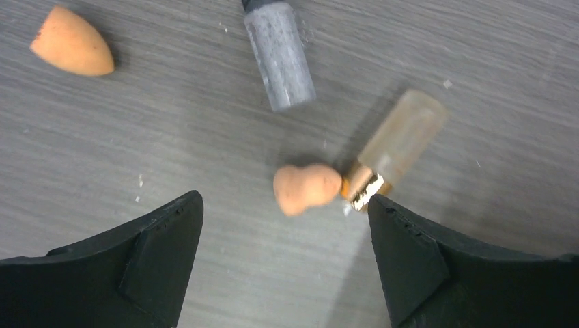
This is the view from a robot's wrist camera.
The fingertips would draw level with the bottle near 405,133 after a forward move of 7.6 cm.
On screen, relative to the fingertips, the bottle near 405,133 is higher.
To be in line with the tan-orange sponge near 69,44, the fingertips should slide 14.7 cm to the left.
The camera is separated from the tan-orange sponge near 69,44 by 19.8 cm.
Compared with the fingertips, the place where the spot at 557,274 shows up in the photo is lower.
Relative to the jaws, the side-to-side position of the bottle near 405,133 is 8.8 cm to the right.
